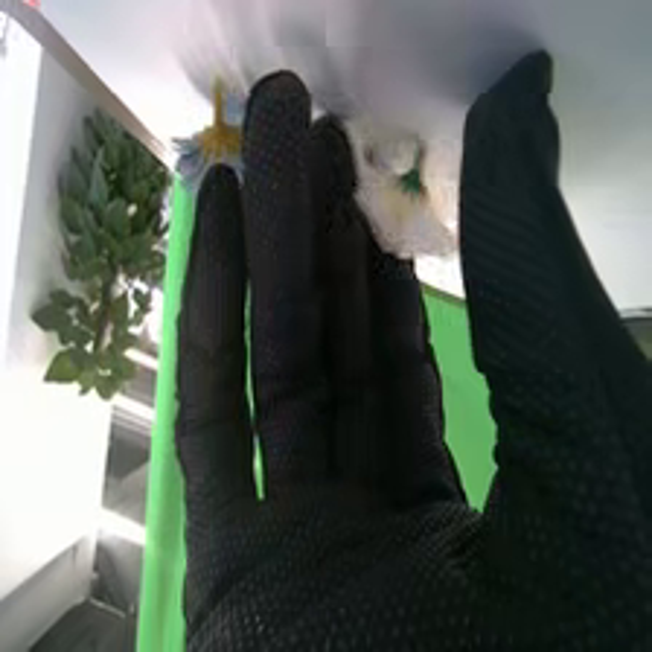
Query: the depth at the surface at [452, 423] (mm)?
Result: 1029
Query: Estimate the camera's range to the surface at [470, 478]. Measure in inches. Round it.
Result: 41
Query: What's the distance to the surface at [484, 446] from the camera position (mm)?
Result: 1040
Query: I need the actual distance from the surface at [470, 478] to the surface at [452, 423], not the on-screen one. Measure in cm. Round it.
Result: 12
